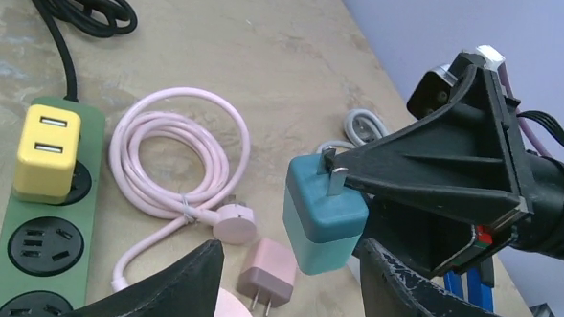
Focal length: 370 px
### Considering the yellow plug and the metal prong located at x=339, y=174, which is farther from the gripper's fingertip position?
the yellow plug

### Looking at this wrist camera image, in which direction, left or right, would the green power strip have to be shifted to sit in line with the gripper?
right

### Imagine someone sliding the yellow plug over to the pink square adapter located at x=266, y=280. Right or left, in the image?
right

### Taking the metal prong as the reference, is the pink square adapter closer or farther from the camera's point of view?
farther

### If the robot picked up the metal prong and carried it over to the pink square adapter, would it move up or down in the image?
down

